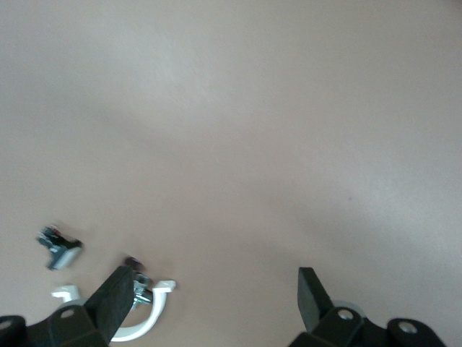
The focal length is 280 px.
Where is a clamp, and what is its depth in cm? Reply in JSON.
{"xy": [159, 304], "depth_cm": 43.7}
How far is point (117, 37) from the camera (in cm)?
40.7
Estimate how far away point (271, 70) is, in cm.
39.6
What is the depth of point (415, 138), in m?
0.392
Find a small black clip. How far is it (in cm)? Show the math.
Location: (58, 246)
Opposite edges: (36, 239), (73, 260)
Size in the image = sqrt((73 - 36)^2 + (260 - 239)^2) = 43 px
Physical size ≈ 6.4 cm
Depth = focal length * physical size / size in the image = 280 * 6.4 / 43 = 41.7 cm
